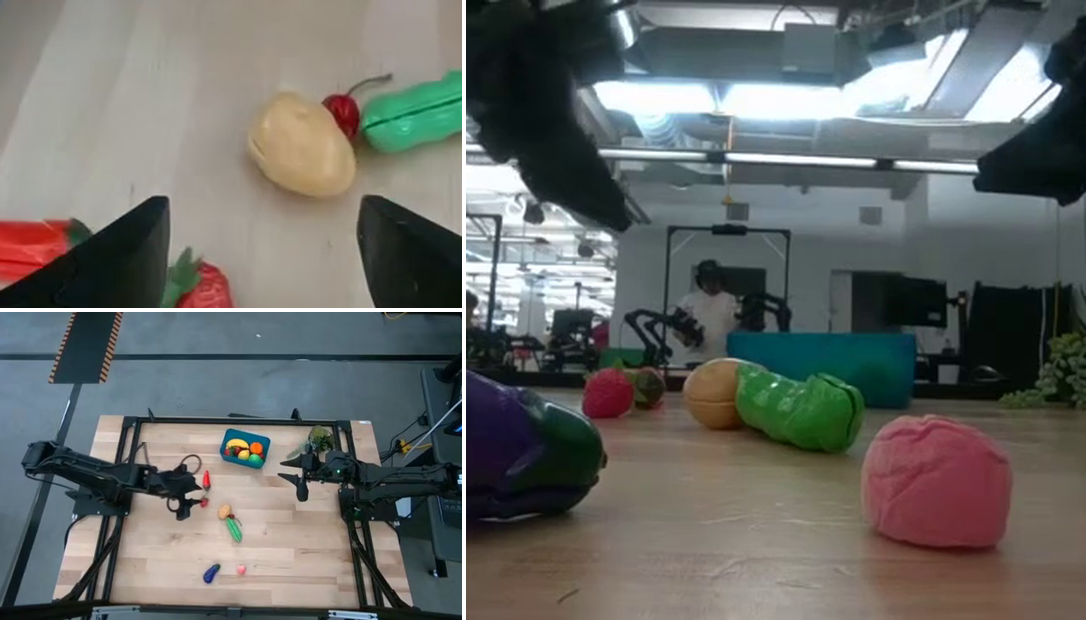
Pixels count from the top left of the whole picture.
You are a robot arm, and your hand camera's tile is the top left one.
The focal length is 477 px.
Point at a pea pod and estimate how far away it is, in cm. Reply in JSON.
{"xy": [436, 110], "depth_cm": 23.9}
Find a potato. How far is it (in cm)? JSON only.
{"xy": [302, 144], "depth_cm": 22.1}
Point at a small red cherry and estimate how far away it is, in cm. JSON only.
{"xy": [342, 110], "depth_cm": 24.7}
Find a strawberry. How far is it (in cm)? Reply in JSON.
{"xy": [206, 301], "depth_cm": 19.5}
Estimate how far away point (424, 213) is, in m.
0.243
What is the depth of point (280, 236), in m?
0.235
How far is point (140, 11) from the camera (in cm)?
29.5
